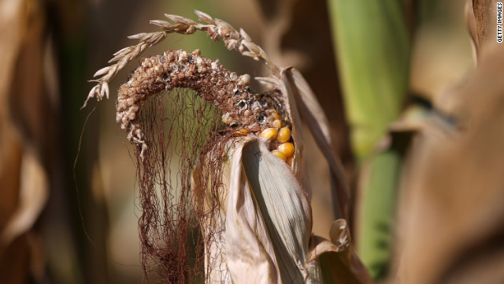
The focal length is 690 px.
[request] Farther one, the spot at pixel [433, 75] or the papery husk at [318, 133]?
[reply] the spot at pixel [433, 75]
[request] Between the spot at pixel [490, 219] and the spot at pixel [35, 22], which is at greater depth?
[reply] the spot at pixel [35, 22]
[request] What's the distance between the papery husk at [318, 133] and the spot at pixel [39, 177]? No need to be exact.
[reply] 206 mm
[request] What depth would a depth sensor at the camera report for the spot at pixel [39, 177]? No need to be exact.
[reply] 467 mm
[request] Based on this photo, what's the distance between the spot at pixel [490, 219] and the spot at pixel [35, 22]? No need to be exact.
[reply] 349 mm
